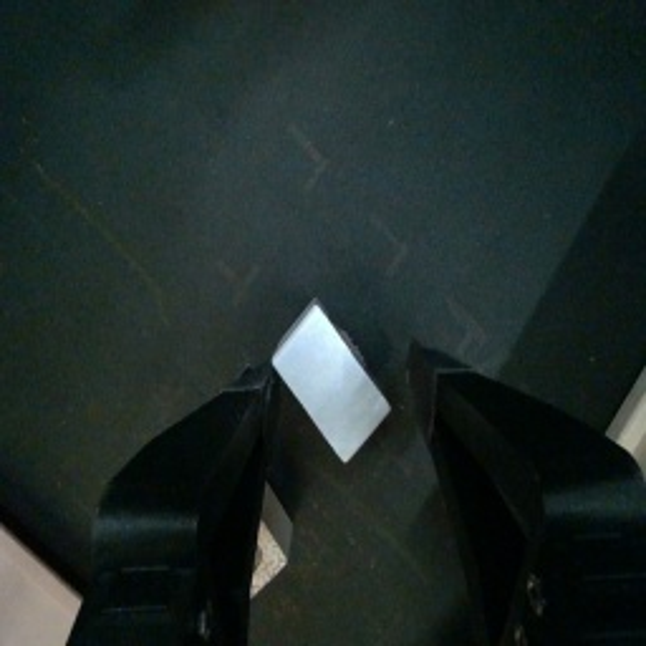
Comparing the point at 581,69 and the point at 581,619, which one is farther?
the point at 581,69

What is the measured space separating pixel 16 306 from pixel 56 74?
7.8 cm

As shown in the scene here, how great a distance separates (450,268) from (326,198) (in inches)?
2.27

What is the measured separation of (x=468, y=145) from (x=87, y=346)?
0.179 meters

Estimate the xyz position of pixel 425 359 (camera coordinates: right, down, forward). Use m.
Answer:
(0.032, 0.009, 0.129)

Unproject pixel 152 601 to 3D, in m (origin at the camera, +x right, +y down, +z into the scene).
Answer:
(-0.030, 0.036, 0.067)

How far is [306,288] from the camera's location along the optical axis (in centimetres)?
17.2

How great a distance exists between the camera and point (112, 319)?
6.85 inches

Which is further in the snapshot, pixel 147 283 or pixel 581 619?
pixel 147 283

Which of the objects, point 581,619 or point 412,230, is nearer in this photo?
point 581,619

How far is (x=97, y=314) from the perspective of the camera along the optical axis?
17.4cm

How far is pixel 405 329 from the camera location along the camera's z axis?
0.172m

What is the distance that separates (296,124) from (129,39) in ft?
0.252

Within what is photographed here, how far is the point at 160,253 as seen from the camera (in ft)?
0.565

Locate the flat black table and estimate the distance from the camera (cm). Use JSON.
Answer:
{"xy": [203, 155], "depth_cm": 17.0}

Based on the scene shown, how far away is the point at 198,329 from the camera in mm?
174

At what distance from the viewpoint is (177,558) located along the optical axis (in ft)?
0.231

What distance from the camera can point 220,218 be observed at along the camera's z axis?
6.73 inches
